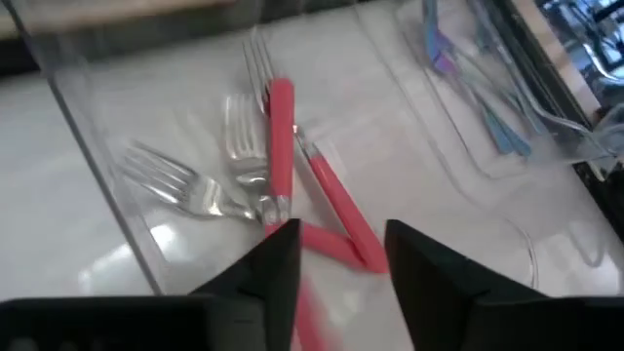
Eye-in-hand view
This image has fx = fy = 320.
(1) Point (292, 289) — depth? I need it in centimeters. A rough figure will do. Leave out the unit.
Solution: 8
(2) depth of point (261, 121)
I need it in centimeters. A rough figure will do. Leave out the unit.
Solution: 26
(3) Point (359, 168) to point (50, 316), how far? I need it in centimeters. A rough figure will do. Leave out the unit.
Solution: 26
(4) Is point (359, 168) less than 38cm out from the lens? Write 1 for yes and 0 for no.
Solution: 1
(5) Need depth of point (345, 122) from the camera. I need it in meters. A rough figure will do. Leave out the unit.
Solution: 0.29
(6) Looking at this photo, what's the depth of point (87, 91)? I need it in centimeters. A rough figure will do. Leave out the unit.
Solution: 22
